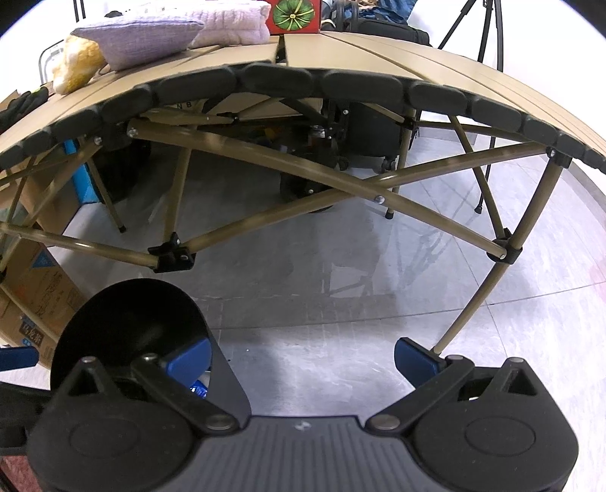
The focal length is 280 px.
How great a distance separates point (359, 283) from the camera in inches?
25.07

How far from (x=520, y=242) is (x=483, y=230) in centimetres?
60.2

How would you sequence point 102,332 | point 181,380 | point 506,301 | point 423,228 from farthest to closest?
point 423,228, point 506,301, point 102,332, point 181,380

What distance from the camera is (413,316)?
1.912 ft

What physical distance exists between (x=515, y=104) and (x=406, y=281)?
1.872 feet

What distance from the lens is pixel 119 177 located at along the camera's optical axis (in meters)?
0.675

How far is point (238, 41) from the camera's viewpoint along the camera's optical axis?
202 millimetres

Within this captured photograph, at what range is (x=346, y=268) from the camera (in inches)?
26.17

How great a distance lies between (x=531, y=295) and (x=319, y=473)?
33.79 inches

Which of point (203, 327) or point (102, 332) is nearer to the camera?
point (203, 327)

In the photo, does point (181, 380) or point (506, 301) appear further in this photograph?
point (506, 301)

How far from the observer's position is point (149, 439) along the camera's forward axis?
4.5cm

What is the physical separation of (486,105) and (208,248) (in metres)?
0.700

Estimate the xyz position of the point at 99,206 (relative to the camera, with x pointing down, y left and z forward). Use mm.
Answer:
(-257, 785, 848)

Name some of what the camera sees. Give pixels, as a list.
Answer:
- folding table [378,57]

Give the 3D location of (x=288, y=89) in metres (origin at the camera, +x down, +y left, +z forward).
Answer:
(-0.063, 0.006, 0.082)

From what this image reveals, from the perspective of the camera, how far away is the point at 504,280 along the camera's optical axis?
64.4 centimetres

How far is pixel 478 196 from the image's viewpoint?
886mm
